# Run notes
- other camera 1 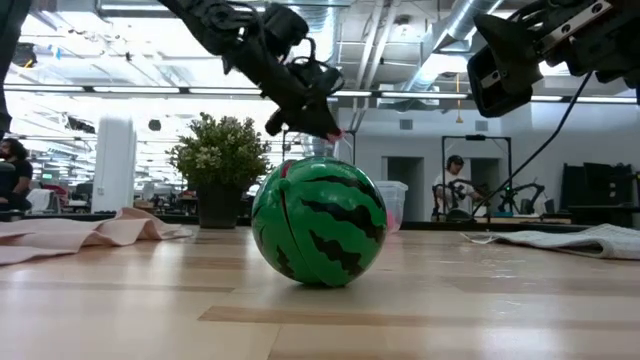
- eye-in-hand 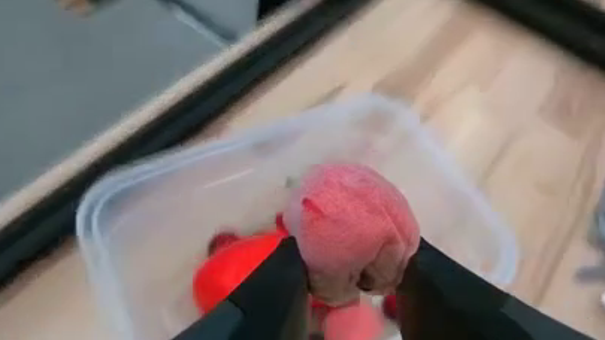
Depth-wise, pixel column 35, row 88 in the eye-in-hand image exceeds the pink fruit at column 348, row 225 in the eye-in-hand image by 130 cm.
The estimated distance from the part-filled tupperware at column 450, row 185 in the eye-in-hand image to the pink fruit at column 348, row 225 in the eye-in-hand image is 17 cm.
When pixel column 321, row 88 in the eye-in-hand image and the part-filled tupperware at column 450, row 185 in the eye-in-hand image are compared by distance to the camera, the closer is the part-filled tupperware at column 450, row 185 in the eye-in-hand image.
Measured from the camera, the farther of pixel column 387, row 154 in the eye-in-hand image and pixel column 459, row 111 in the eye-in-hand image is pixel column 459, row 111 in the eye-in-hand image.
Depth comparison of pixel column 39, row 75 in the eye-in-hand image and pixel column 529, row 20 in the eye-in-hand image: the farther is pixel column 39, row 75 in the eye-in-hand image.
